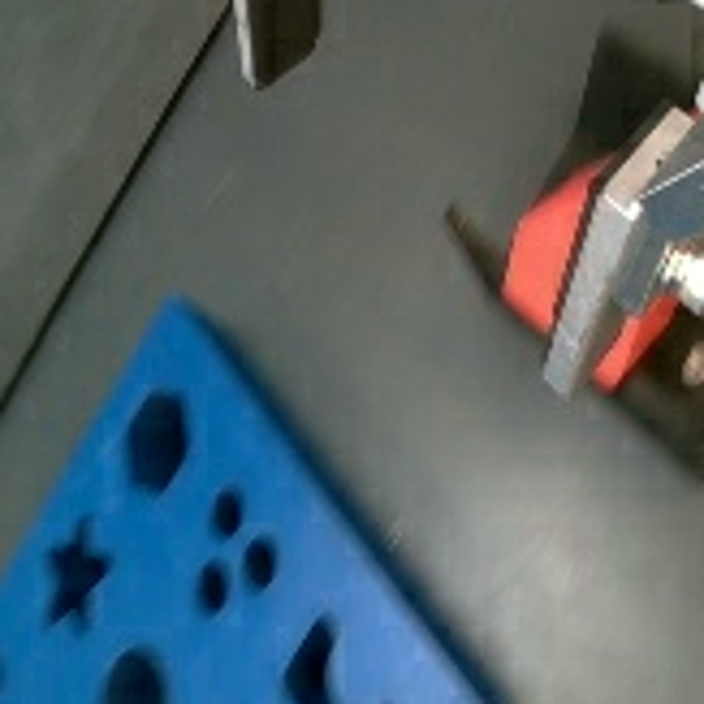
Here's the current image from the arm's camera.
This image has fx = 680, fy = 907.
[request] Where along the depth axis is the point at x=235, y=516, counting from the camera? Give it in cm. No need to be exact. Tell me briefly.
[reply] The depth of the point at x=235, y=516 is 34 centimeters.
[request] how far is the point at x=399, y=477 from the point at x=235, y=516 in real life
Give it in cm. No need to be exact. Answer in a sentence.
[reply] From the point at x=235, y=516 to the point at x=399, y=477 it is 8 centimeters.
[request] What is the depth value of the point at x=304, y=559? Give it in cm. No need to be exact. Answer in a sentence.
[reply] Looking through the camera, the point at x=304, y=559 is about 30 centimeters away.
